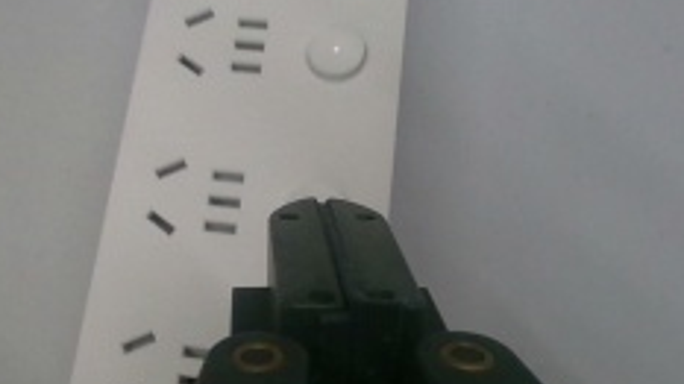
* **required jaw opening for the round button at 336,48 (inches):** 0.5
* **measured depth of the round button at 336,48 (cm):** 15.8
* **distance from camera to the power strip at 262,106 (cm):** 15.7
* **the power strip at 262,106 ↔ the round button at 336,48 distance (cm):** 2.3
